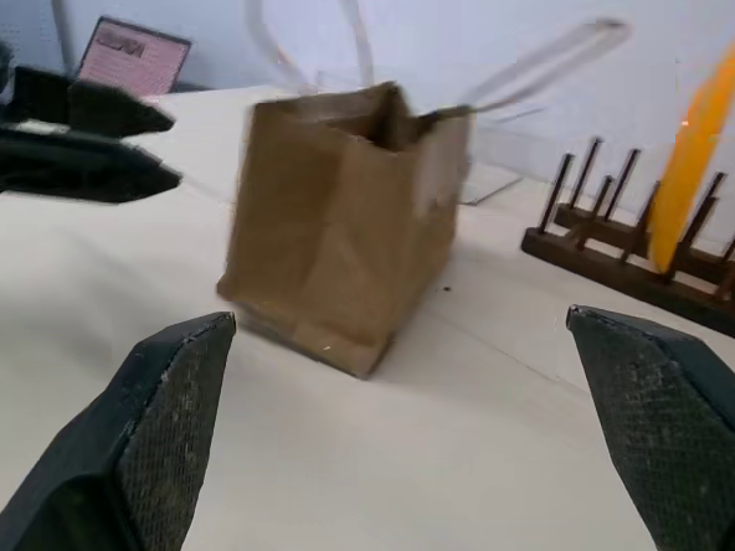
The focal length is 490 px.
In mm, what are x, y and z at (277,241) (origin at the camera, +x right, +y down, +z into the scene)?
(-51, -19, 274)

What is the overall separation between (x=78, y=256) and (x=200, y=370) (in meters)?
0.313

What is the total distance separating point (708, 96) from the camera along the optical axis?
333mm

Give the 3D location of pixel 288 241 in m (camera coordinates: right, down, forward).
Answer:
(-0.044, -0.019, 0.273)

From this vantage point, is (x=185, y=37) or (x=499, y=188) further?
(x=185, y=37)

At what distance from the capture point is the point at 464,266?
423 millimetres

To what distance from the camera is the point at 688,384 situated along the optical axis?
0.069 m

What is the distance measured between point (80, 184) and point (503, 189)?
508 millimetres

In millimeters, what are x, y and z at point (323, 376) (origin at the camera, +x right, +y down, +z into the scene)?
(-25, 58, 278)

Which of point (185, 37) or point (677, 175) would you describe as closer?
point (677, 175)

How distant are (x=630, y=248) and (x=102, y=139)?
411 mm

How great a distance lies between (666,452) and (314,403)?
0.204 m

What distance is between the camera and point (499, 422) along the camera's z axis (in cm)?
26.8

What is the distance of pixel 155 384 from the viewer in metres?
0.067

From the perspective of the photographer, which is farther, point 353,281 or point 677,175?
point 677,175

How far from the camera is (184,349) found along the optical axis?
0.076 m

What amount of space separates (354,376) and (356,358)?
1.2 cm

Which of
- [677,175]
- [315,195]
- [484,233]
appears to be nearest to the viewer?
[315,195]

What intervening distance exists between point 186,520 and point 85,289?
28.0 cm

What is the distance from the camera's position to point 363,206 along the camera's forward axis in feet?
0.837

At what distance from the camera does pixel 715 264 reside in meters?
0.443

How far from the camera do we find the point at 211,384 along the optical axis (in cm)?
8.8

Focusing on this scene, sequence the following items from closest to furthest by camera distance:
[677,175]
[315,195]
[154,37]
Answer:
[315,195]
[677,175]
[154,37]
